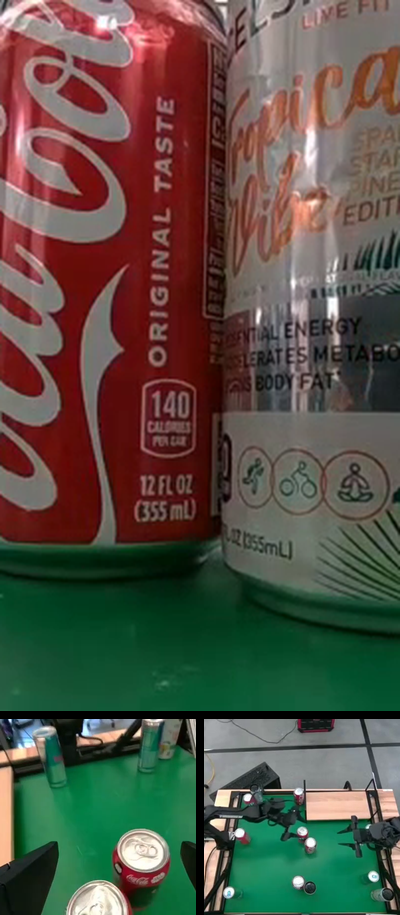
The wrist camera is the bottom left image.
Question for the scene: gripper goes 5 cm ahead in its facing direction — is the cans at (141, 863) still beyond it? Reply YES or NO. YES
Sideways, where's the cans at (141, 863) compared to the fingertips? right by 0.032 m
